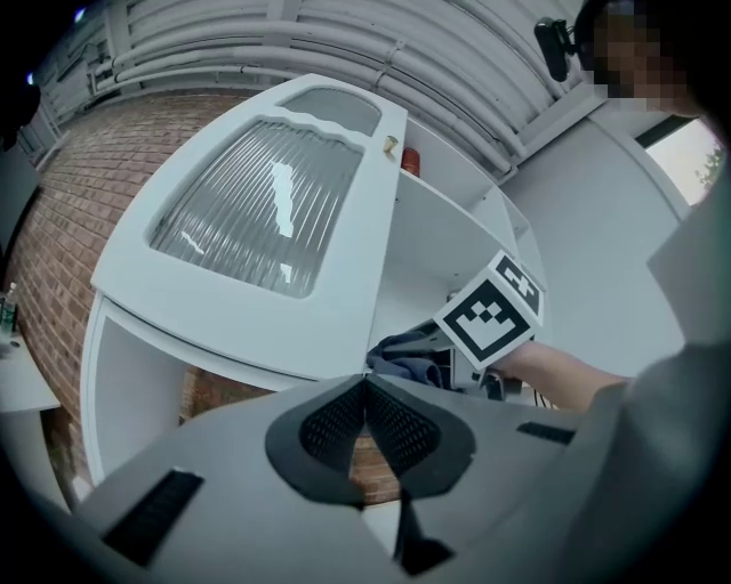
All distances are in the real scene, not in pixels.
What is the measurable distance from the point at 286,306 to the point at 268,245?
6.1cm

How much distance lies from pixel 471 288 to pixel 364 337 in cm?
9.7

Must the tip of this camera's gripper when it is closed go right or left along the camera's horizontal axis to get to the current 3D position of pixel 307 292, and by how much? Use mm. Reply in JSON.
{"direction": "left", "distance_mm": 57}

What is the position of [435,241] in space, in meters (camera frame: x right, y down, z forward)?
(0.177, -0.124, 0.404)

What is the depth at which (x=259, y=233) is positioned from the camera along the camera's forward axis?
143mm

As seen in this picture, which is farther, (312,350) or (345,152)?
(345,152)

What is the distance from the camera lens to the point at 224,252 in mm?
127

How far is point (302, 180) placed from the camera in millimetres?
174

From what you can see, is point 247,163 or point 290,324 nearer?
point 290,324

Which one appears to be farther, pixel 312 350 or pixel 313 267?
pixel 313 267

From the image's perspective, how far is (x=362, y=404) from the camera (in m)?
0.10

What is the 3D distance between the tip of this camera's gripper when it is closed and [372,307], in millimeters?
60

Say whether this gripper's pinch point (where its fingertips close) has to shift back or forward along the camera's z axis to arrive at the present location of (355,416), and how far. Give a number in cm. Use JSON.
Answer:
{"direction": "back", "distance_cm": 2.0}

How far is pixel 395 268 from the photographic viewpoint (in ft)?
1.66

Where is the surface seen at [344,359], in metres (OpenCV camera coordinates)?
(-0.016, 0.056, 0.134)

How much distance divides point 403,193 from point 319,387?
334 millimetres

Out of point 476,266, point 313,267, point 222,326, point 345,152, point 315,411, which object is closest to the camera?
point 315,411

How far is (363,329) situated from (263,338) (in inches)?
3.20

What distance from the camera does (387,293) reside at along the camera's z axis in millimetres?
475

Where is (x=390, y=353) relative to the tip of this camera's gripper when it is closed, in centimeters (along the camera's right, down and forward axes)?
(2.8, 3.5, 12.5)

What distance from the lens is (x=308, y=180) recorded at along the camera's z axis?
177mm

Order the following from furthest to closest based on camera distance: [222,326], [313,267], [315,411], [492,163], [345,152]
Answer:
1. [492,163]
2. [345,152]
3. [313,267]
4. [222,326]
5. [315,411]

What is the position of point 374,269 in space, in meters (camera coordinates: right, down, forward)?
(0.009, -0.021, 0.167)

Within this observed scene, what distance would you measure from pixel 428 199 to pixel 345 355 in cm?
31.2

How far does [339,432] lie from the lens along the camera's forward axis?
0.241 ft

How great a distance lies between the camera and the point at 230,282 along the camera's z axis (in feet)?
0.38

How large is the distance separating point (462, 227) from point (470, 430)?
39.2 cm
